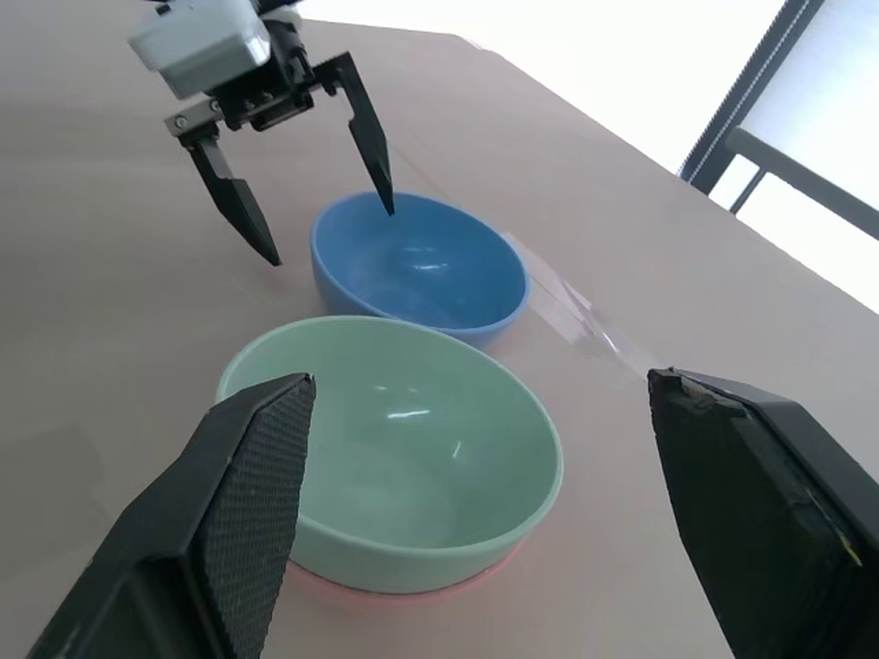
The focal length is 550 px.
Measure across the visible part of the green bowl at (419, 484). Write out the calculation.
Physical size ≈ 12.5 cm
Edge pixels: (340, 317), (464, 580)
Size in the image = sqrt((464 - 340)^2 + (580 - 317)^2) = 291 px
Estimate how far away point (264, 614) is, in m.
0.07
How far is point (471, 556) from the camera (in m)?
0.18
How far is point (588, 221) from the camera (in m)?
0.55
